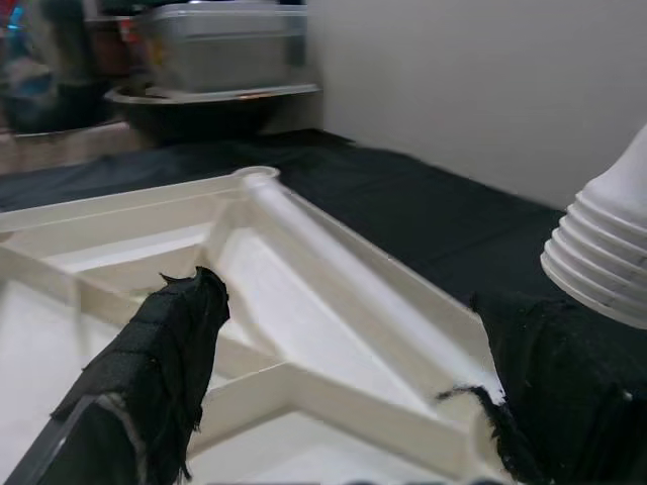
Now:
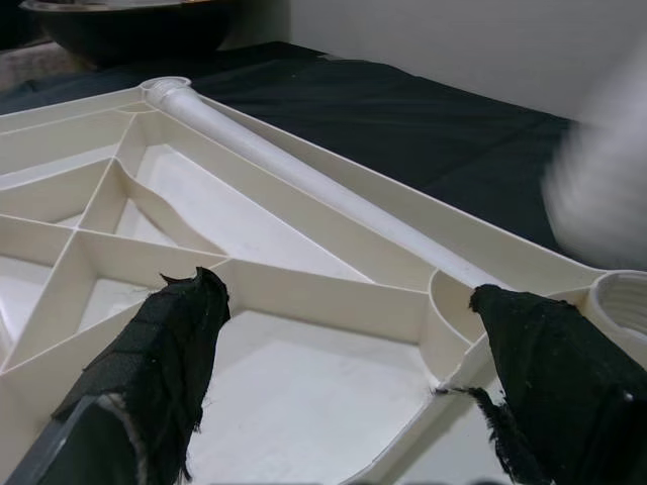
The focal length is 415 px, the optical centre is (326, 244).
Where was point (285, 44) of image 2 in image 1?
[319, 131]
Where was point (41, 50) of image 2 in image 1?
[112, 128]
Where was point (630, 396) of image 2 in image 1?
on the gripper
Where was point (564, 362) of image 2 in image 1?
on the gripper
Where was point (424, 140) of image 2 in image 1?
[438, 226]
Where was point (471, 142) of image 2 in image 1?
[479, 230]
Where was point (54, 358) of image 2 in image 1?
hidden
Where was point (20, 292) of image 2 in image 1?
hidden
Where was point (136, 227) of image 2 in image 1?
hidden
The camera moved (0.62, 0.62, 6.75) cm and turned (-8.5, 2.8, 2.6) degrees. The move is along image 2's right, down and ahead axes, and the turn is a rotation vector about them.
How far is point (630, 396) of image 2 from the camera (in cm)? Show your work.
Match in image 1: it moves with the camera, so can't triangulate
Depth ≈ 6.0 cm
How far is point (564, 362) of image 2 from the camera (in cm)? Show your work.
Match in image 1: it moves with the camera, so can't triangulate
Depth ≈ 6.9 cm
